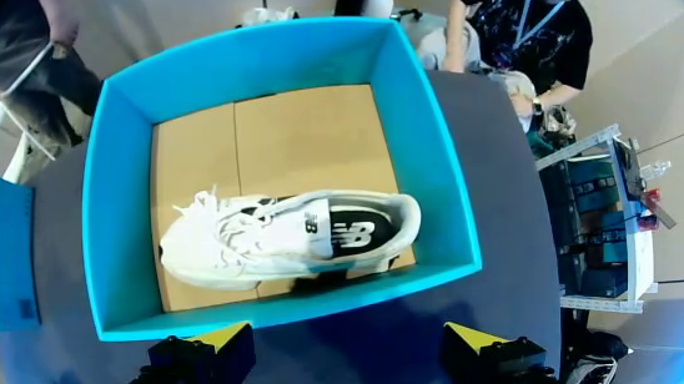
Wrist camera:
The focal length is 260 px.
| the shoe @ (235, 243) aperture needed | 0.078m |
